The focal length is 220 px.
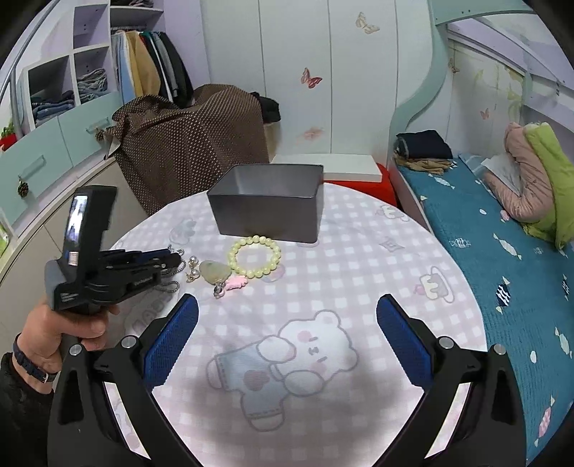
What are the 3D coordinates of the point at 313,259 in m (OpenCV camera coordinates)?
(0.032, 0.031, 0.264)

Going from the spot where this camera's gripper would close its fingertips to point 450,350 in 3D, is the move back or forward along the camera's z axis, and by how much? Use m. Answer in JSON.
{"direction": "back", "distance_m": 0.074}

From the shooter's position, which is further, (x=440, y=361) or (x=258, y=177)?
(x=258, y=177)

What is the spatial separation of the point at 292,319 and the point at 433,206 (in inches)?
34.27

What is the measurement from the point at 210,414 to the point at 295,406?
74 millimetres

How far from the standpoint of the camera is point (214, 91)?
3.105 ft

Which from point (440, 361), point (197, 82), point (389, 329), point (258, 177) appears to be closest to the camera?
point (440, 361)

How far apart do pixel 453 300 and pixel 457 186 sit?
1.035 meters

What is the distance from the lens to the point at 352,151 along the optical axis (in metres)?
1.322

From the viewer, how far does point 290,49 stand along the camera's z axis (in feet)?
3.127

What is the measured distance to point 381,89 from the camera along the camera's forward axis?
102.3cm

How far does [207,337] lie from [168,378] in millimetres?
61

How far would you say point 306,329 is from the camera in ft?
0.643

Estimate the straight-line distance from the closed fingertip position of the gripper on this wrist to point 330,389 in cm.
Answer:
10.1

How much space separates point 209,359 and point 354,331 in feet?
0.458

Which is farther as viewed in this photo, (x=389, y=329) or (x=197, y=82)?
(x=197, y=82)

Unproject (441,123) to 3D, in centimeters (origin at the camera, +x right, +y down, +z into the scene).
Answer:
(99.3, -71.3, 103.7)

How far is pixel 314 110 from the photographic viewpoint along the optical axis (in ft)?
3.919

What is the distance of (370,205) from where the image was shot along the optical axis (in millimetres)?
338

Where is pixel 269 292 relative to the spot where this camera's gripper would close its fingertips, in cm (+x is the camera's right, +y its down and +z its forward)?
(-1.9, 2.7, 10.4)

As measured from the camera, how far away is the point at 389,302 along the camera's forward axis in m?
0.092

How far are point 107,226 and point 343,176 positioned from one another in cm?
112.6

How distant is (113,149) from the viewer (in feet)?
2.194

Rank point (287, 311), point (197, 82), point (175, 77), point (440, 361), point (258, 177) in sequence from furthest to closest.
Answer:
point (197, 82) → point (175, 77) → point (258, 177) → point (287, 311) → point (440, 361)

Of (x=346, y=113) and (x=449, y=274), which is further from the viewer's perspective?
(x=346, y=113)

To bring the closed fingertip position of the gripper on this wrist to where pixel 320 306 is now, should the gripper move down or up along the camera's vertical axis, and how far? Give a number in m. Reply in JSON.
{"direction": "down", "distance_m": 0.037}

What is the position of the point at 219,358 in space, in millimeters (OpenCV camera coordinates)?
(-63, 116, 177)
